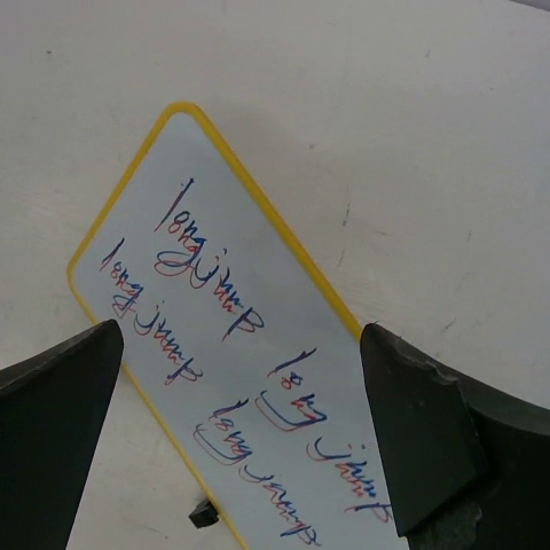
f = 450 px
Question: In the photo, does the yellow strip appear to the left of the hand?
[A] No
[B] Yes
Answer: [B]

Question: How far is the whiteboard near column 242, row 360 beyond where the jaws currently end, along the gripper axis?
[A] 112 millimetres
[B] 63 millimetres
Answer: [B]

